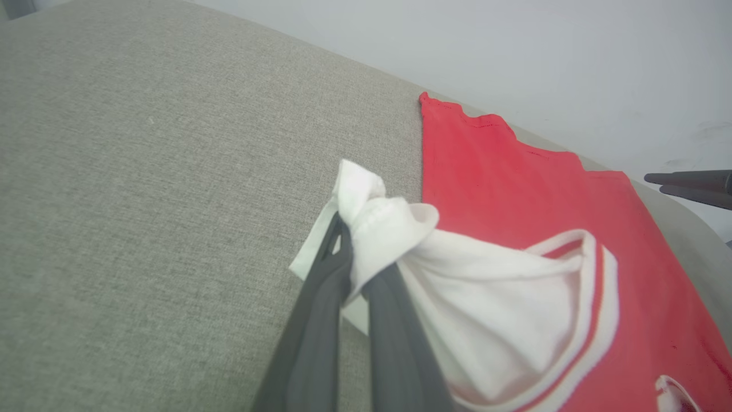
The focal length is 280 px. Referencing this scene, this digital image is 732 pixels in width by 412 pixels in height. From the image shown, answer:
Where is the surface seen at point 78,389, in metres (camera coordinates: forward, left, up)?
(0.102, 0.112, -0.076)

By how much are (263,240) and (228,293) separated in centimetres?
3.4

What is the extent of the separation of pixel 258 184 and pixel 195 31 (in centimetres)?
23.1

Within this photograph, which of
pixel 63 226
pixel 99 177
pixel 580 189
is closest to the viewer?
pixel 63 226

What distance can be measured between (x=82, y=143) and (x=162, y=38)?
160 mm

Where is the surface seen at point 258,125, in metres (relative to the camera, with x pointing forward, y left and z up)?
(0.220, 0.082, 0.055)

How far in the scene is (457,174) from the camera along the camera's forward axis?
261 millimetres

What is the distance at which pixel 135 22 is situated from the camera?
0.895 ft

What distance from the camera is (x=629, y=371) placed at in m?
0.19

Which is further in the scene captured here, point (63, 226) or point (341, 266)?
point (63, 226)

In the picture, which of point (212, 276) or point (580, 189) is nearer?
point (212, 276)

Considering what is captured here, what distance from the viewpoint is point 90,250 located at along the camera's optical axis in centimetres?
13.0

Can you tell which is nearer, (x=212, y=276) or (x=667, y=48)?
(x=212, y=276)

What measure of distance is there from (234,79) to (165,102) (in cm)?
6.5

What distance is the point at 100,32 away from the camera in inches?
9.65

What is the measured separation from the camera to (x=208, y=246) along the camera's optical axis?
0.487 feet

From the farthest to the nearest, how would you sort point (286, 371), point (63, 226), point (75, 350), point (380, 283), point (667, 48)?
1. point (667, 48)
2. point (63, 226)
3. point (75, 350)
4. point (380, 283)
5. point (286, 371)

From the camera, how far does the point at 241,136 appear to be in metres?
0.21

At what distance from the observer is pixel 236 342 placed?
12.8cm

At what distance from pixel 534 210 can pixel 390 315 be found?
0.26 m

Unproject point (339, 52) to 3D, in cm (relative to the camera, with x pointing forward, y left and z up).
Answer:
(54.2, 4.7, 27.6)

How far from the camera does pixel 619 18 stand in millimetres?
459

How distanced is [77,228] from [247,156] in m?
0.10
